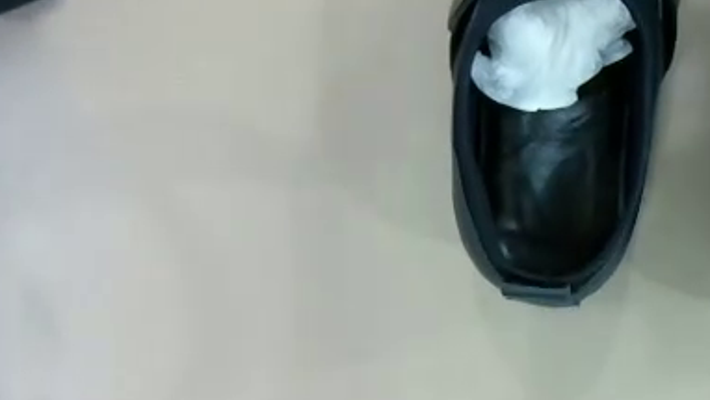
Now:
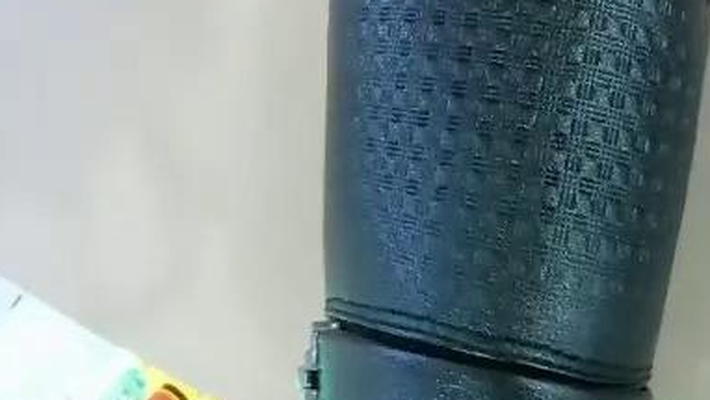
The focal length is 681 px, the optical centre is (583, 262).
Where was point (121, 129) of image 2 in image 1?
[20, 390]
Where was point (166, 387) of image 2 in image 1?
out of view
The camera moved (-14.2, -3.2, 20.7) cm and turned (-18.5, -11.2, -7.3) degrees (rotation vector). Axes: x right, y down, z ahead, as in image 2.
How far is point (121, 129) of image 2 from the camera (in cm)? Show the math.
Match in image 1: (20, 390)
Lens distortion: too large to triangulate
Depth ≈ 20.6 cm
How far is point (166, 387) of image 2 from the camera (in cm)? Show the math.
Match in image 1: out of view, so can't triangulate
Depth ≈ 43.0 cm
